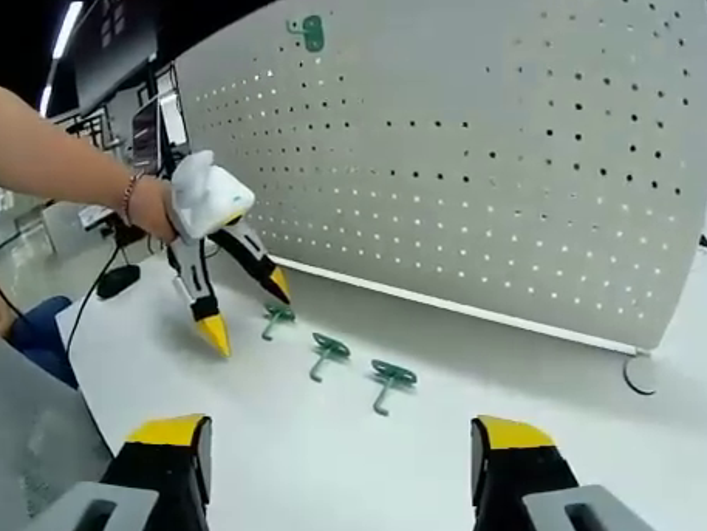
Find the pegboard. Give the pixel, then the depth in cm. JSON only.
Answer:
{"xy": [503, 150], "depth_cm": 25.4}

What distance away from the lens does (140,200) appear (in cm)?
28.9

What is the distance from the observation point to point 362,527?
0.550 ft

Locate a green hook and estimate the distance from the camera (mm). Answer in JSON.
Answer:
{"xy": [313, 33], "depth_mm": 289}

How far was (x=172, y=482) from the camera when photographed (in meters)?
0.060

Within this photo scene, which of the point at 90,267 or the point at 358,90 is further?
the point at 90,267

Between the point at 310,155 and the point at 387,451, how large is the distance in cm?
32.5

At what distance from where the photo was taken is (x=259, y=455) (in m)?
0.223

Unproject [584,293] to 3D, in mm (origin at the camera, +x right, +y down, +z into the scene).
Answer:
(228, 27, 264)

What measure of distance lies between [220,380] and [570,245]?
1.199 ft

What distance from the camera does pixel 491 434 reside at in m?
0.090

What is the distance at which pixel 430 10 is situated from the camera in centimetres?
21.9

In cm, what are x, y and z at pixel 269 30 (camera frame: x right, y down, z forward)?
(-9.7, -28.6, 31.2)

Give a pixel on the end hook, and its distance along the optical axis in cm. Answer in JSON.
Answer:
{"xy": [276, 322], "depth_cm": 37.9}

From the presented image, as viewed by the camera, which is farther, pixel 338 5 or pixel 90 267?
pixel 90 267

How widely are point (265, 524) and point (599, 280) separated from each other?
0.348 m

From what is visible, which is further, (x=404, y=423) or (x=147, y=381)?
(x=147, y=381)

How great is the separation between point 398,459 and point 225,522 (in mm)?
139

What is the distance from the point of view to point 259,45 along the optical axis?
0.331m

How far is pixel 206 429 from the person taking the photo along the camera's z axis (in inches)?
3.61
